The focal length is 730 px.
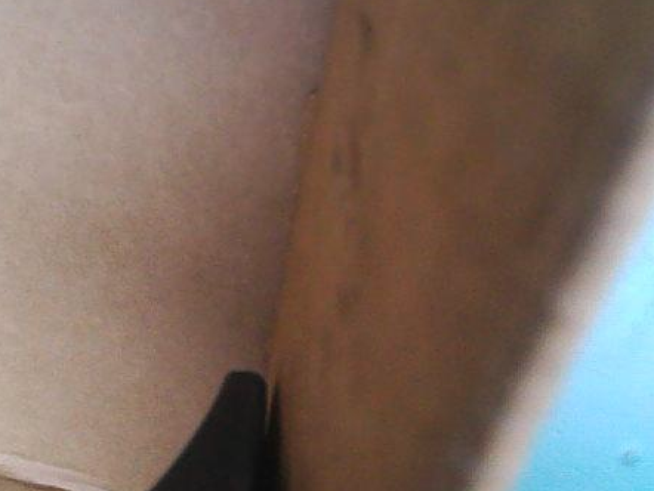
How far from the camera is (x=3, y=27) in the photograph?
15.5cm

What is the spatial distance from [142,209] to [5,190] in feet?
0.104

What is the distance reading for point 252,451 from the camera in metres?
0.092

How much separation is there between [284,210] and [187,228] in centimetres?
2.3

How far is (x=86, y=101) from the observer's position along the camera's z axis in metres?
0.160

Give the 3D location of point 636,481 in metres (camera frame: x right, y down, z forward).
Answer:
(0.077, 0.059, 0.191)

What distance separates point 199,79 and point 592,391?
12.0 centimetres

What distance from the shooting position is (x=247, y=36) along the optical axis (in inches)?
6.24

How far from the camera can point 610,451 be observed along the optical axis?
189mm

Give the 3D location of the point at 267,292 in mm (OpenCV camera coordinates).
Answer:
(-14, 11, 172)

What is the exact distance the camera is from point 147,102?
0.161m

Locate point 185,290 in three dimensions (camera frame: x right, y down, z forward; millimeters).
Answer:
(-33, 11, 172)

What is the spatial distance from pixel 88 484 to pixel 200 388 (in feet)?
0.125

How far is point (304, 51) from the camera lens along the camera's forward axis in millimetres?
160

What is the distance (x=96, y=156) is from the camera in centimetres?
16.3

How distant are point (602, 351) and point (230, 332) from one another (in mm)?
90

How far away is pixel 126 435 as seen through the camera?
0.179 meters

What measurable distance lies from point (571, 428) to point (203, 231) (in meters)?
0.103
